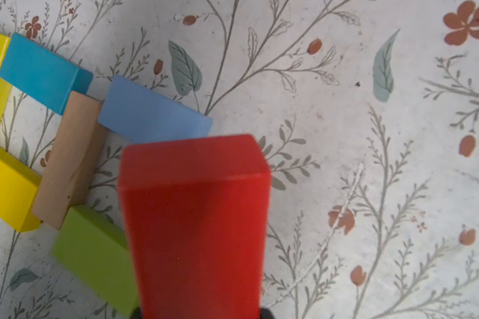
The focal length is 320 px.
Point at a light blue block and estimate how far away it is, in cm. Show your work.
Location: (36, 71)
Opposite edges: (31, 97), (54, 53)
Size in the image = √((54 - 31)² + (97 - 53)²) = 50 px
Real size ≈ 2.9 cm
Distance = focal length · real size / size in the image = 320 · 2.9 / 50 = 18.6 cm
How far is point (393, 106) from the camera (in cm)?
15.0
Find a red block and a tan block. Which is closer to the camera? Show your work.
Red block: at (193, 187), depth ≈ 6.6 cm
Tan block: at (78, 141), depth ≈ 18.8 cm
Comparison: 6.6 < 18.8
Answer: red block
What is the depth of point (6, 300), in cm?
21.4
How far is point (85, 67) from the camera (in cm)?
20.7
